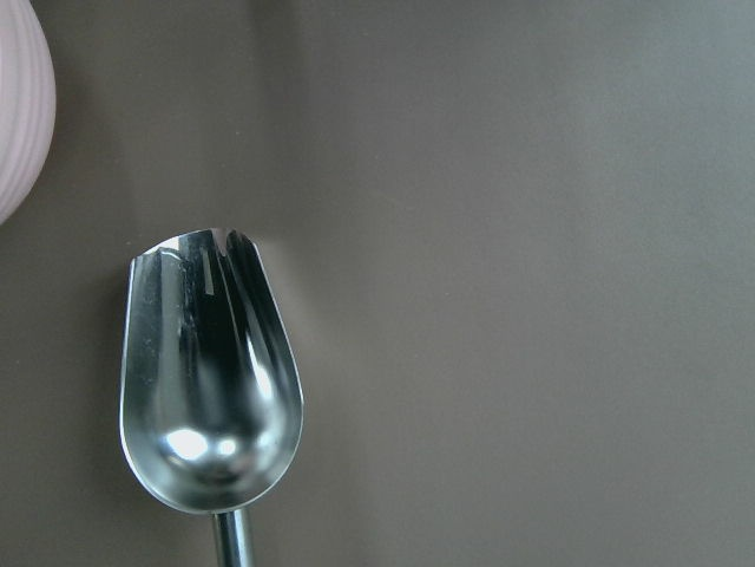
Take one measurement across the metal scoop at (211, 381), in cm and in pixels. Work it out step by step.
Real span ≈ 14.9 cm
Edge pixels: (211, 229), (211, 513)
Span in the image = 513 - 229 = 284 px
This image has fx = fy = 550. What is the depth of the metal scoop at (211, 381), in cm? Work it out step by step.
Distance from the camera = focal length * real span / span in the image = 550 * 14.9 / 284 = 28.9 cm
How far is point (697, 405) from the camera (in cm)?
31.1
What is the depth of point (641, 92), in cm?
29.6
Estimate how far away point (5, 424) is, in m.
0.327
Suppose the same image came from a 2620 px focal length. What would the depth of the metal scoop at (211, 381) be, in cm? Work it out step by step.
Distance from the camera = focal length * real span / span in the image = 2620 * 14.9 / 284 = 137.5 cm
